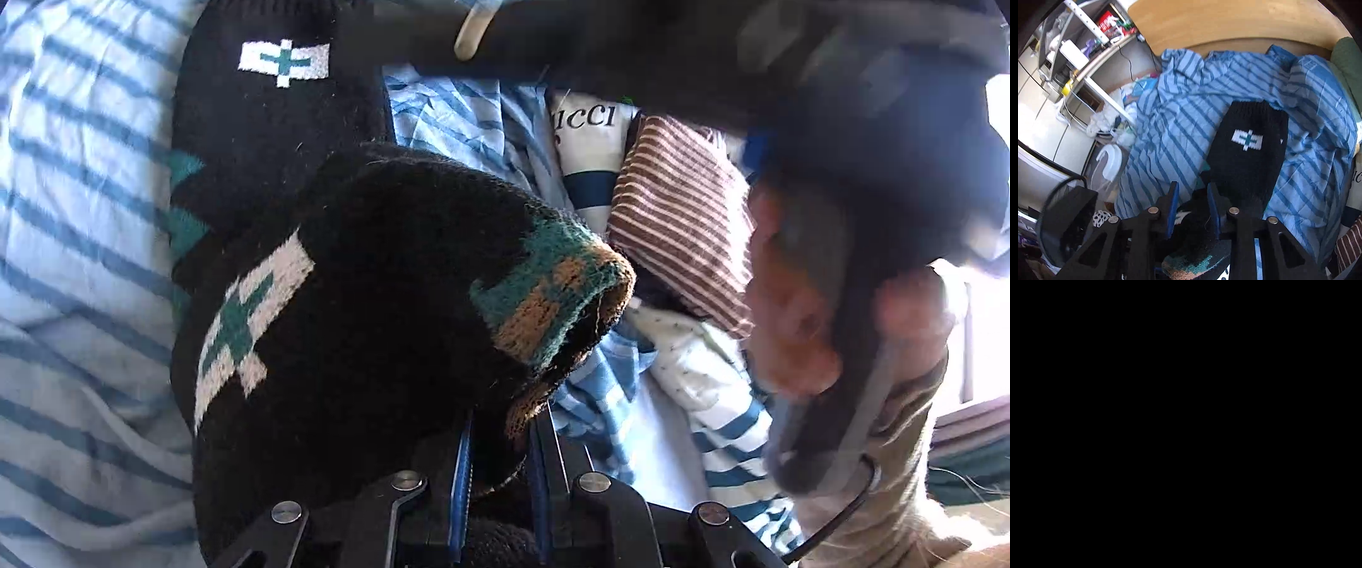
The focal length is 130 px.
Operator: Please tell me the depth of the striped sheet located at (1181,121) as seen from the camera.
Robot: about 0.396m
Operator: What's the distance from my viewpoint to the surface at (1152,129)?
Robot: about 0.423m
Operator: Estimate how far from the lens the surface at (1109,206) is.
Robot: about 0.567m
Operator: From the camera, how far is the surface at (1280,57)?
Robot: about 0.318m
Operator: depth of the surface at (1169,47)
Robot: about 0.443m
Operator: If you measured straight from the surface at (1152,129) to the striped sheet located at (1181,121) with a ruler, what would you get?
Robot: about 0.104m
Operator: quick q: the surface at (1191,39) farther from cam than the surface at (1208,149)? Answer yes or no.
Robot: yes
Operator: Depth reading at the surface at (1159,225)?
Robot: about 0.065m
